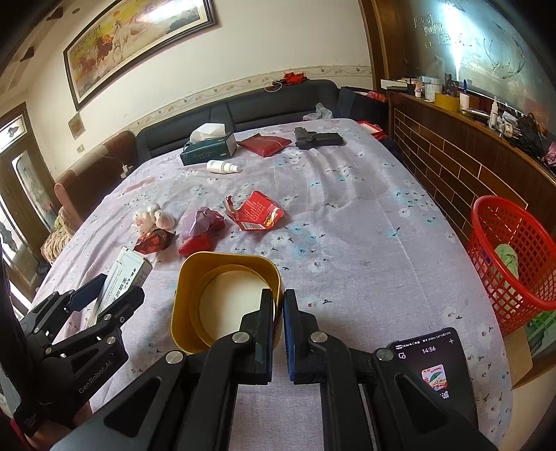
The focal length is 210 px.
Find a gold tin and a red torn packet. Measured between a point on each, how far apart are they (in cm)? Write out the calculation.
Gold tin: pixel (226, 298), depth ≈ 13.3 cm
Red torn packet: pixel (257, 212), depth ≈ 30.1 cm
Offset in the image plane ≈ 7.8 cm
Depth offset = 30.1 - 13.3 = 16.8 cm
Distance = √(offset in the image plane² + depth offset²) = √(7.8² + 16.8²) = 18.5 cm
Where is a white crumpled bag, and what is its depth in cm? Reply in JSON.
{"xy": [151, 217], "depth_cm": 34.1}
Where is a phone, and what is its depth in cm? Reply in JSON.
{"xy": [431, 368], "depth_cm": 11.2}
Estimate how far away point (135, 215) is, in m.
0.331
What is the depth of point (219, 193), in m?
0.392
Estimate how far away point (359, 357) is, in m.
0.068
